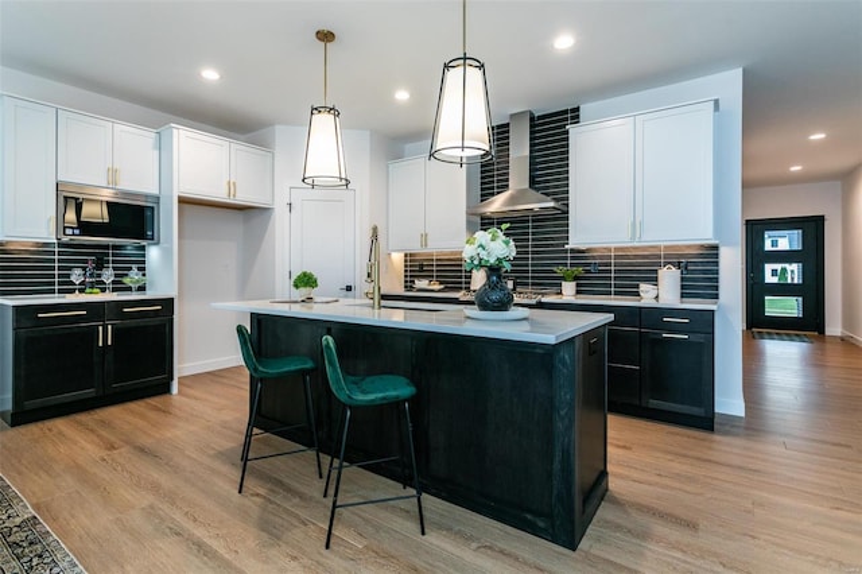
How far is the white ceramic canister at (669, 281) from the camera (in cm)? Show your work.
Edges: (669, 264), (669, 304)
True size ≈ 32.6 cm
Size in pixels = 304 - 264 = 40 px
Focal length ≈ 460 px
Depth = focal length × true size / size in pixels = 460 × 32.6 / 40 = 374.9 cm
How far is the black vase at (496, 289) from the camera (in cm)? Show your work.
Edges: (494, 266), (494, 311)
True size ≈ 23.0 cm
Size in pixels = 311 - 266 = 45 px
Depth = focal length × true size / size in pixels = 460 × 23.0 / 45 = 235.1 cm
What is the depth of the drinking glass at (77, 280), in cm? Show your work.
Edges: (77, 267), (77, 294)
True size ≈ 24.1 cm
Size in pixels = 294 - 267 = 27 px
Depth = focal length × true size / size in pixels = 460 × 24.1 / 27 = 410.6 cm
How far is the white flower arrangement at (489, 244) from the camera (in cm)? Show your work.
Edges: (462, 249), (516, 249)
True size ≈ 27.0 cm
Size in pixels = 516 - 462 = 54 px
Depth = focal length × true size / size in pixels = 460 × 27.0 / 54 = 230.0 cm
